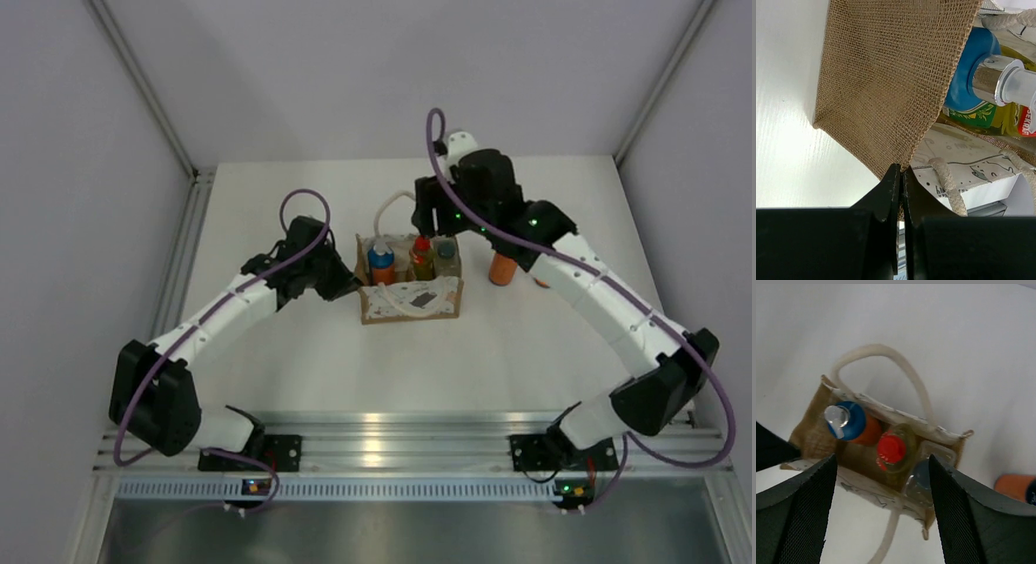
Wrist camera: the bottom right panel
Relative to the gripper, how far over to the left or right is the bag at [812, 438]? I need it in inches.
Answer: Probably 4.3 inches left.
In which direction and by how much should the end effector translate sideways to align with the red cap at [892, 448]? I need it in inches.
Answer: Close to 0.3 inches right.
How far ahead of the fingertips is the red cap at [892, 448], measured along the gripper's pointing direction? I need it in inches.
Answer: Something like 2.0 inches.
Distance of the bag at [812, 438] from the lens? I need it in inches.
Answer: Somewhere near 13.4 inches.
